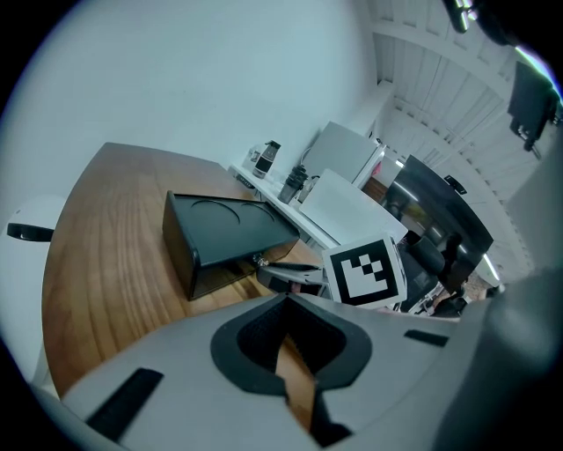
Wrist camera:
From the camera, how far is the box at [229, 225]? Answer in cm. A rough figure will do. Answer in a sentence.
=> From where the picture was taken, the box at [229, 225] is about 20 centimetres away.
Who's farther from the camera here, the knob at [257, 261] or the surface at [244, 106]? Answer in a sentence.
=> Depth comparison of the knob at [257, 261] and the surface at [244, 106]: the farther is the surface at [244, 106].
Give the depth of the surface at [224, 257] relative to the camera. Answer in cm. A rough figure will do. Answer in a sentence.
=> In camera coordinates, the surface at [224, 257] has a depth of 15 centimetres.
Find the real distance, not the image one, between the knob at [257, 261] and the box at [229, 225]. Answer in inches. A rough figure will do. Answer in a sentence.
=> The knob at [257, 261] and the box at [229, 225] are 3 inches apart.
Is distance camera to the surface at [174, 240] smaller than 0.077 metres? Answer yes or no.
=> No.
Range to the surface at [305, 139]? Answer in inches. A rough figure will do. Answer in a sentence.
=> Relative to the camera, the surface at [305, 139] sits at a depth of 43 inches.
